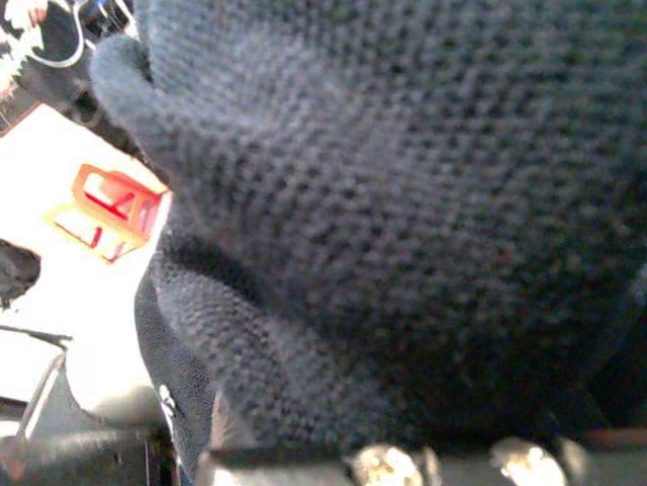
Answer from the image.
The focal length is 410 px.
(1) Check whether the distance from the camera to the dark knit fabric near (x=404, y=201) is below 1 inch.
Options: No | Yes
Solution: No
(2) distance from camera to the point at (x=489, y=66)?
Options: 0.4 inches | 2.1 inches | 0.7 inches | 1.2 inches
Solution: 2.1 inches
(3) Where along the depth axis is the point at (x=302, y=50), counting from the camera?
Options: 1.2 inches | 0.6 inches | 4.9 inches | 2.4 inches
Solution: 2.4 inches
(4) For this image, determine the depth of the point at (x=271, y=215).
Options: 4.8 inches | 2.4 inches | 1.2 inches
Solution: 2.4 inches
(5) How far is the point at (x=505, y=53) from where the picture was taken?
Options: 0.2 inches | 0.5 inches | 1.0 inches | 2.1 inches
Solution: 2.1 inches
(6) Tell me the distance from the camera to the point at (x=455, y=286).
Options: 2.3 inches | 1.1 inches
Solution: 2.3 inches
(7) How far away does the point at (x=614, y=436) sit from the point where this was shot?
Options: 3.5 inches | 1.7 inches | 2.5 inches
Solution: 2.5 inches
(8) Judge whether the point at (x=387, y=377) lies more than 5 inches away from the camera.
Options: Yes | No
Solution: No
